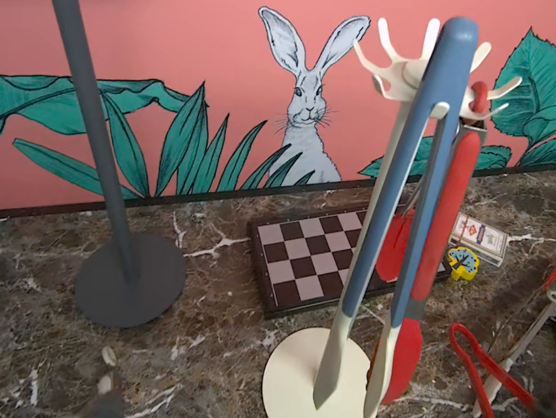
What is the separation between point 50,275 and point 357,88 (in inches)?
20.12

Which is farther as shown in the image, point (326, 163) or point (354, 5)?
point (326, 163)

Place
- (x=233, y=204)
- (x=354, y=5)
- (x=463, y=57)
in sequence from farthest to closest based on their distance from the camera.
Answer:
1. (x=233, y=204)
2. (x=354, y=5)
3. (x=463, y=57)

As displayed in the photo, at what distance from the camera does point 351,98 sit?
0.679 metres

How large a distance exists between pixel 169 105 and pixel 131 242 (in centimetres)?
19.9

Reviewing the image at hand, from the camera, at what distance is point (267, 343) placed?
556mm

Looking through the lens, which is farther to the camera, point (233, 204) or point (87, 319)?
point (233, 204)

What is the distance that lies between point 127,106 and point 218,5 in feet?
0.628

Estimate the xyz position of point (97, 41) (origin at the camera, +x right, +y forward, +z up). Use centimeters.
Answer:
(-22.8, 55.2, 20.4)

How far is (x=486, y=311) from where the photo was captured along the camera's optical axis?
600 millimetres

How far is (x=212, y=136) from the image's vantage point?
680 mm

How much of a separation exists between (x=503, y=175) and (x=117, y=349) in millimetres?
729

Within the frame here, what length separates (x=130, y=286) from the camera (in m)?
0.596

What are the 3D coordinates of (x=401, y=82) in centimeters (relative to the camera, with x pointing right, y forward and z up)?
(6.9, 22.1, 6.6)

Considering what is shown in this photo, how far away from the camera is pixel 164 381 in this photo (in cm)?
52.1

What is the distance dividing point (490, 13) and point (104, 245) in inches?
26.60

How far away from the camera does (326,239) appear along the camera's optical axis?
2.077 ft

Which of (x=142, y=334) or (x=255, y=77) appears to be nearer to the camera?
(x=142, y=334)

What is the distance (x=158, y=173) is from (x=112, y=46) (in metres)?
0.207

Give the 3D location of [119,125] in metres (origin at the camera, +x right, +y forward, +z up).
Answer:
(-0.228, 0.638, 0.118)

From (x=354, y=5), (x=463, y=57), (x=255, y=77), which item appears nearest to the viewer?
(x=463, y=57)

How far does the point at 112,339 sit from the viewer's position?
0.552m

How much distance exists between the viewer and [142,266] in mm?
619
